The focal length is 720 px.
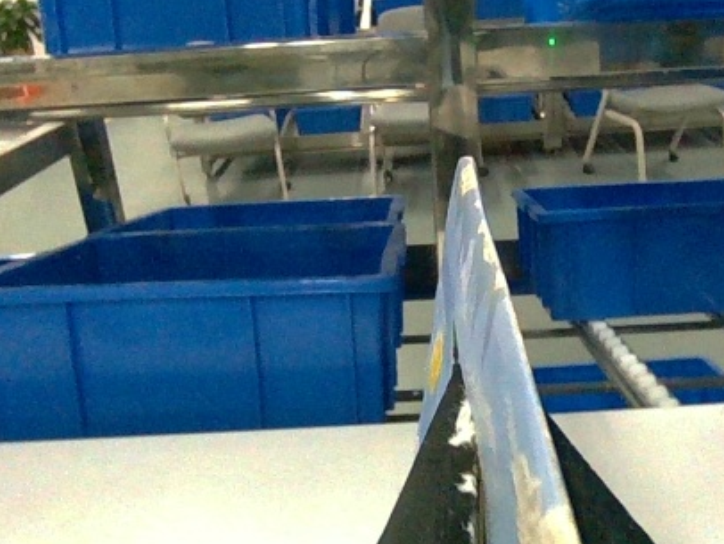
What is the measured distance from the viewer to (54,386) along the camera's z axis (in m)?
0.769

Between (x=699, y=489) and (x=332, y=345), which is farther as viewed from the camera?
(x=332, y=345)

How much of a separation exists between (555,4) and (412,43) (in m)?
0.175

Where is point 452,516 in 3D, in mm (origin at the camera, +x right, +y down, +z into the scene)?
(9, 24, 71)

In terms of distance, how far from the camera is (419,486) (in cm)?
7.4

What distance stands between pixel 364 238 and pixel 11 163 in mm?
592

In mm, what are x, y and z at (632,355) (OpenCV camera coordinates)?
(351, 109, 915)

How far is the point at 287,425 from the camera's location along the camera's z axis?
76.3 cm

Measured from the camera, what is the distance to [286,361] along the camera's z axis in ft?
2.432

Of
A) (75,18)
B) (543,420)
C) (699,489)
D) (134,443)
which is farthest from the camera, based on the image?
(75,18)

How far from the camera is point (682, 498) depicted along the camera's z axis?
0.554 m

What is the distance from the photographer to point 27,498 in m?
0.639

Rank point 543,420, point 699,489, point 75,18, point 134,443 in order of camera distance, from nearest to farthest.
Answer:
1. point 543,420
2. point 699,489
3. point 134,443
4. point 75,18

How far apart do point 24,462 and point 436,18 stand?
0.534m

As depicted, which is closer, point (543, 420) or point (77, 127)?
point (543, 420)

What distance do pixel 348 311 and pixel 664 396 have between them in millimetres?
370

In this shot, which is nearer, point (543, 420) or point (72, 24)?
point (543, 420)

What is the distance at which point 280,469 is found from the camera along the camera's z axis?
0.634m

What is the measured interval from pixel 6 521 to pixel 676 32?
0.661 m

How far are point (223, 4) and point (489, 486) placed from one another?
0.835 m

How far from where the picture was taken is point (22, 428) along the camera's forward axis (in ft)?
2.584

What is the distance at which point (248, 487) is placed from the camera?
62.0cm

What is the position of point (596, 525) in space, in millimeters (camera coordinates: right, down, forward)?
(23, 24, 69)
